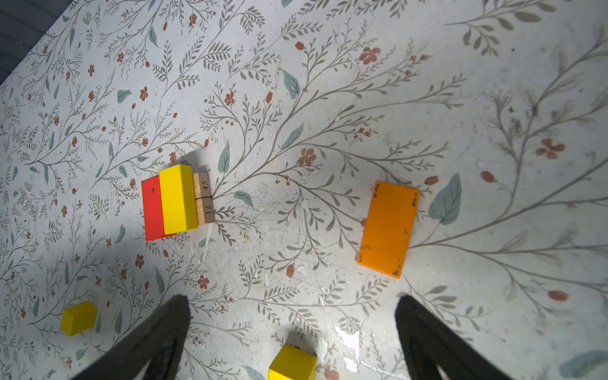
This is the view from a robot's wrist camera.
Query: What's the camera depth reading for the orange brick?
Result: roughly 14.6 cm
